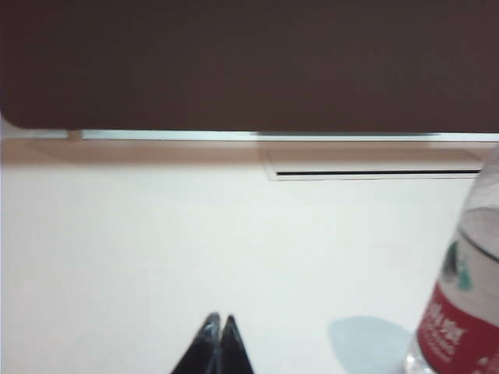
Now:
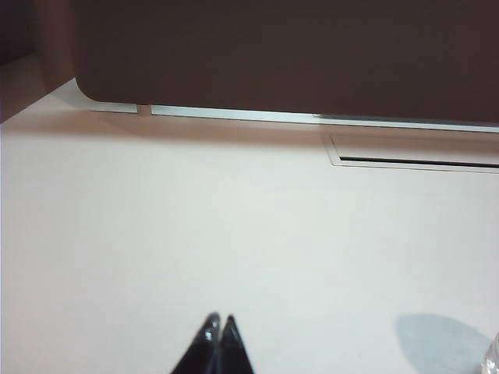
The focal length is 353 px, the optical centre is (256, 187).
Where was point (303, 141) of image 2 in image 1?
[241, 158]
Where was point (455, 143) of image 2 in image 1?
[380, 153]
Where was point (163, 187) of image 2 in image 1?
[95, 215]
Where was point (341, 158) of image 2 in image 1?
[277, 173]
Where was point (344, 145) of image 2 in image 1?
[280, 160]
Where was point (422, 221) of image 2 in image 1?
[351, 228]
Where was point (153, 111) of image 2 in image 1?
[84, 136]
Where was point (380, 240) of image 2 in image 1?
[314, 250]
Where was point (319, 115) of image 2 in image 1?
[256, 133]
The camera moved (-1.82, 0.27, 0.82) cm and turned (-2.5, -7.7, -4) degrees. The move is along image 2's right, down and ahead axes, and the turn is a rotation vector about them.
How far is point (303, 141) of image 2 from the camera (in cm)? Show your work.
Match in image 1: (241, 158)
Lens distortion: small
Without the rotation = (241, 158) rotated by (2.5, 7.7, 4) degrees = (291, 143)
Shift in x = 291 - 303 = -12 px
Pixels from centre = 291 - 256 = 35 px
Depth = (focal length * move right - pixels from centre * move ahead) / shift = (353 * (-1.82) - 35 * 0.82) / (-12) = (-642.46 - 28.7) / (-12) = -671.16 / (-12) = 55.9 cm
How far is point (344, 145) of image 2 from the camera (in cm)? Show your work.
Match in image 1: (280, 160)
Lens distortion: small
Without the rotation = (280, 160) rotated by (2.5, 7.7, 4) degrees = (331, 147)
Shift in x = 331 - 344 = -13 px
Pixels from centre = 331 - 256 = 75 px
Depth = (focal length * move right - pixels from centre * move ahead) / shift = (353 * (-1.82) - 75 * 0.82) / (-13) = (-642.46 - 61.5) / (-13) = -703.96 / (-13) = 54.2 cm
